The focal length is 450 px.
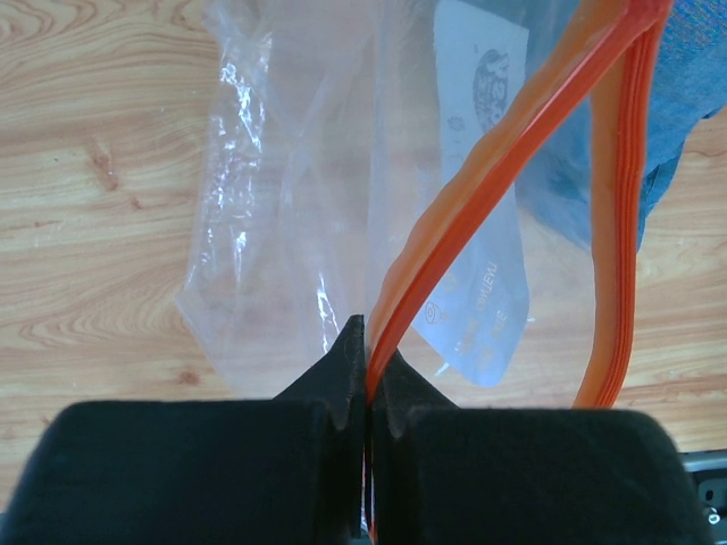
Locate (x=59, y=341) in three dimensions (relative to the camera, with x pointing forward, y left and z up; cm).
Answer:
(34.8, 24.7, -5.1)

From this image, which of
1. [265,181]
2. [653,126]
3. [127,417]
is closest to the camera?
[127,417]

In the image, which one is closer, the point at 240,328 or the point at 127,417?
the point at 127,417

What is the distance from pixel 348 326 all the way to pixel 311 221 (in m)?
0.195

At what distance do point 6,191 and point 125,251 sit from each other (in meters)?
0.091

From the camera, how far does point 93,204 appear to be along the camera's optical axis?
1.044 feet

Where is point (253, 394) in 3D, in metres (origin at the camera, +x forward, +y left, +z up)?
(0.361, 0.095, -0.096)

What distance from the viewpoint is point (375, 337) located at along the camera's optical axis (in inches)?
4.86

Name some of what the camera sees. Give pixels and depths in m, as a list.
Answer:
- zip-top bag [285, 227]: 0.323 m

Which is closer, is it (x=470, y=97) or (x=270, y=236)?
(x=470, y=97)

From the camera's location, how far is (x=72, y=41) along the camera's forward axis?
0.288m

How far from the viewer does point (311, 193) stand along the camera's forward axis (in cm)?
31.6

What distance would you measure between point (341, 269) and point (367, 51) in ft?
0.491

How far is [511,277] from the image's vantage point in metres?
0.330

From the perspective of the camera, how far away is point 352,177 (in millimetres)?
312

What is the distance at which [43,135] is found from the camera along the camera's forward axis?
0.305m

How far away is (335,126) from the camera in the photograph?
0.302m

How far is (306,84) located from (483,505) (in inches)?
12.05
